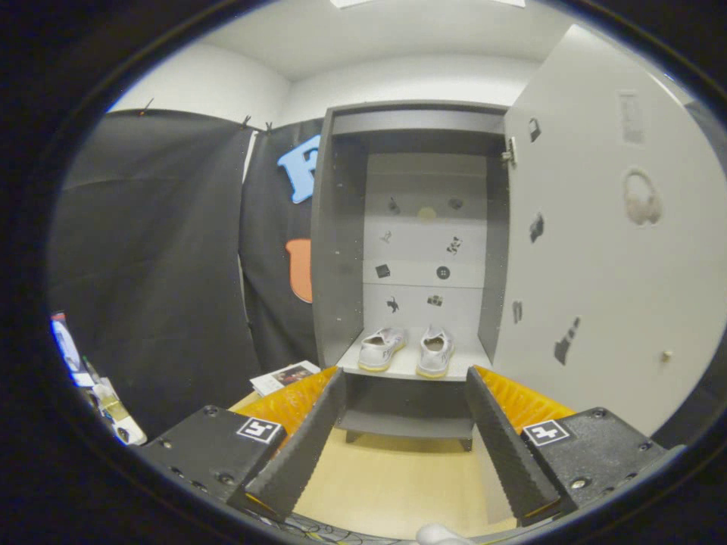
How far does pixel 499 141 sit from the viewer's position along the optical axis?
0.394 meters

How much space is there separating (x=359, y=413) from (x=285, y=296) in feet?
2.136

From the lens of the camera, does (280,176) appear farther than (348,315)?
Yes

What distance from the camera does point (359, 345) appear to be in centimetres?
61.0

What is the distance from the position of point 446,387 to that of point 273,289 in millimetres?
823

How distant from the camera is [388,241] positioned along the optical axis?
68.2cm

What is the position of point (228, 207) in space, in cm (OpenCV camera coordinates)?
(-63.6, -33.4, 95.8)

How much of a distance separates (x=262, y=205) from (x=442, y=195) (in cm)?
79.0

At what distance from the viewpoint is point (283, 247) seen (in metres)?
1.008

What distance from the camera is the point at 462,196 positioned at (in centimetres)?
60.8

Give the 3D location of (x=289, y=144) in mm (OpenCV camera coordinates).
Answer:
(-371, -669, 945)

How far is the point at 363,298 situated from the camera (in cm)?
72.1

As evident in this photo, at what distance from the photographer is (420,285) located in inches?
26.34

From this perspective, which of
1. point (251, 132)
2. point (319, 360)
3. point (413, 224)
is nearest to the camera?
point (319, 360)

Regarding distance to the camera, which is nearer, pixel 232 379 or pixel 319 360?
pixel 319 360

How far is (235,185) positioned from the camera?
3.145 ft

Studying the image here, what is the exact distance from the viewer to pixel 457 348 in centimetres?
56.8

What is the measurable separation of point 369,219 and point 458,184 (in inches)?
11.10

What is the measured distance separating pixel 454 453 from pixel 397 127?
3.065ft

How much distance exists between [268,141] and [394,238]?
91.0 centimetres

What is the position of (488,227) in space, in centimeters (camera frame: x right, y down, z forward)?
(32.9, -14.2, 58.3)

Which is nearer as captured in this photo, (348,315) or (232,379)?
(348,315)

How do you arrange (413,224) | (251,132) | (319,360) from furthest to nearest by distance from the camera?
(251,132), (413,224), (319,360)
